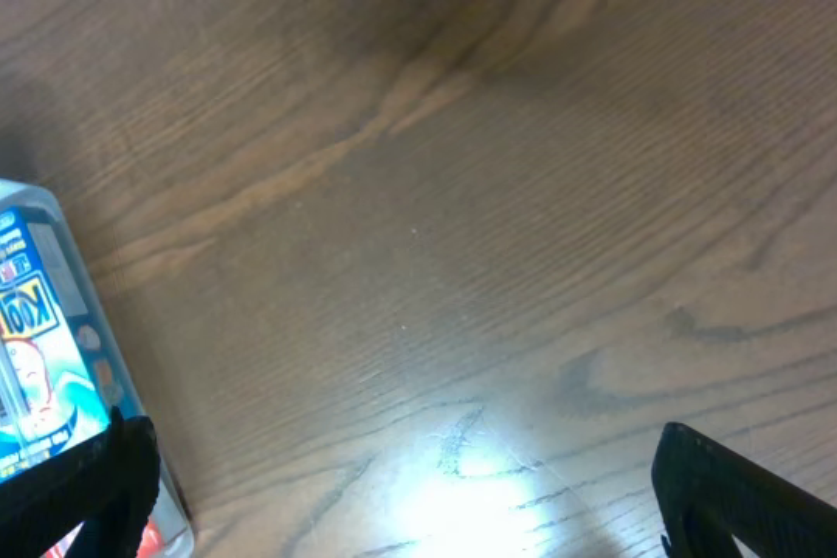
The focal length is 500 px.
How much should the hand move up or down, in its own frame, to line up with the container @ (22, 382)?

13.5 cm down

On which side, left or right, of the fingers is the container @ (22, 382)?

left

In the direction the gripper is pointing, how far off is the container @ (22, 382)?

approx. 20.6 cm

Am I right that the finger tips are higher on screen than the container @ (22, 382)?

no

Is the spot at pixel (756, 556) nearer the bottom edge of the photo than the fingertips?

yes

